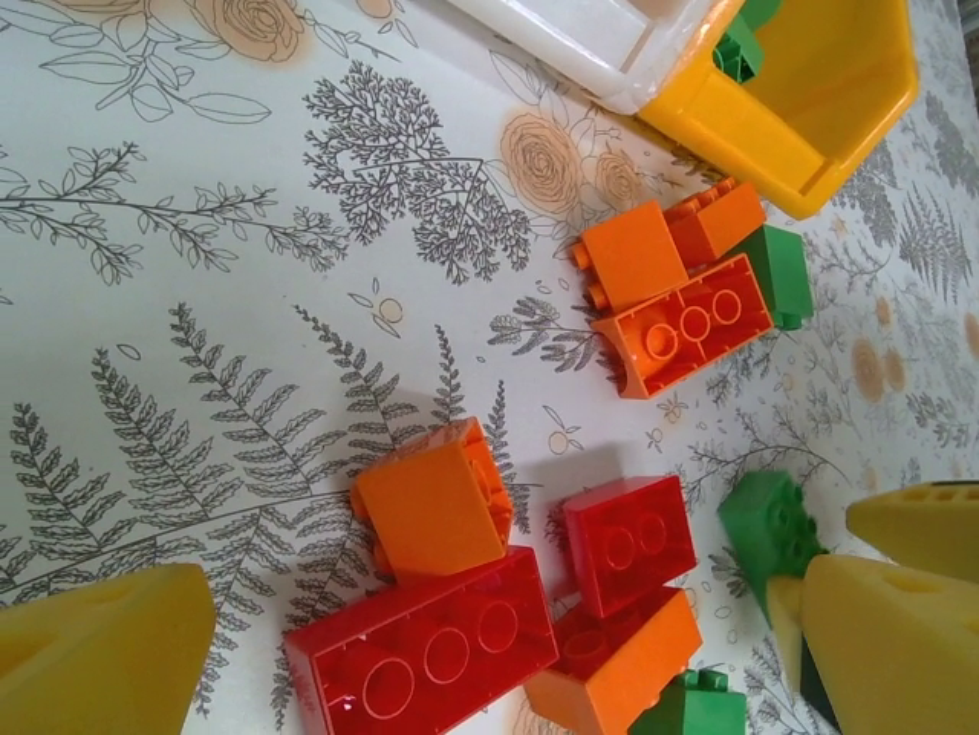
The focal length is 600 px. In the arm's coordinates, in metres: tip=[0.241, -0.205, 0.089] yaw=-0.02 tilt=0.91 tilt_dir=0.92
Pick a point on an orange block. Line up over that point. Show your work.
Orange block: at (436, 506)
Going straight down, the gripper lands at: (326, 560)
Gap right in the image ≈ 0.018 m
Gap up in the image ≈ 0.013 m
Image right, in the arm's axes = (cos(yaw), sin(yaw)) = (cos(-0.02), sin(-0.02)) = (1.000, -0.020)
Image up, in the arm's axes = (-sin(yaw), cos(yaw)) = (0.020, 1.000)
Move = gap right · image right + gap up · image up = 0.018 · (1.000, -0.020) + 0.013 · (0.020, 1.000) = (0.018, 0.013) m
New position = tip + move = (0.241, -0.205) + (0.018, 0.013) = (0.259, -0.192) m
Length of the move = √(0.018² + 0.013²) = 0.022 m
Lined up before moving (within 0.02 m)? 0.022 ≥ 0.02, so no
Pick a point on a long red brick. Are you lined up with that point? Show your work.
Long red brick: at (421, 653)
Going straight down, the gripper lands at: (326, 560)
Gap right in the image ≈ 0.016 m
Gap up in the image ≈ -0.021 m
Image right, in the arm's axes = (cos(yaw), sin(yaw)) = (cos(-0.02), sin(-0.02)) = (1.000, -0.020)
Image up, in the arm's axes = (-sin(yaw), cos(yaw)) = (0.020, 1.000)
Move = gap right · image right + gap up · image up = 0.016 · (1.000, -0.020) + (-0.021) · (0.020, 1.000) = (0.016, -0.021) m
New position = tip + move = (0.241, -0.205) + (0.016, -0.021) = (0.257, -0.226) m
Length of the move = √(0.016² + (-0.021)²) = 0.026 m
Lined up (within 0.02 m)? 0.026 ≥ 0.02, so no
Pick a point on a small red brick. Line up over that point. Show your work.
Small red brick: at (627, 536)
Going straight down, the gripper lands at: (326, 560)
Gap right in the image ≈ 0.089 m
Gap up in the image ≈ 0.004 m
Image right, in the arm's axes = (cos(yaw), sin(yaw)) = (cos(-0.02), sin(-0.02)) = (1.000, -0.020)
Image up, in the arm's axes = (-sin(yaw), cos(yaw)) = (0.020, 1.000)
Move = gap right · image right + gap up · image up = 0.089 · (1.000, -0.020) + 0.004 · (0.020, 1.000) = (0.089, 0.002) m
New position = tip + move = (0.241, -0.205) + (0.089, 0.002) = (0.330, -0.203) m
Length of the move = √(0.089² + 0.002²) = 0.089 m
Lined up before moving (within 0.02 m)? 0.089 ≥ 0.02, so no
